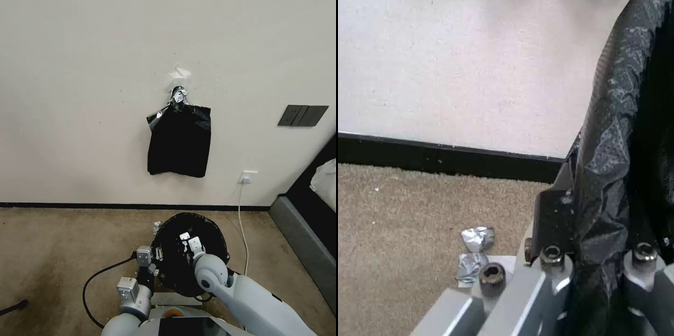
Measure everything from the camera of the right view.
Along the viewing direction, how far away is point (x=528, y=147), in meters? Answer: 0.685
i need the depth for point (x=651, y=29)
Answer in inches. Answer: 4.8
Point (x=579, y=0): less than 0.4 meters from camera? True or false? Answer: false
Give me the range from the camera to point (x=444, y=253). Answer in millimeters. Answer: 592
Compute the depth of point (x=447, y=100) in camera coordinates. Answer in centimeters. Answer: 62.8
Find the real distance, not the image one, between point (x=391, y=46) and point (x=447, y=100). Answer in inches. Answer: 4.6
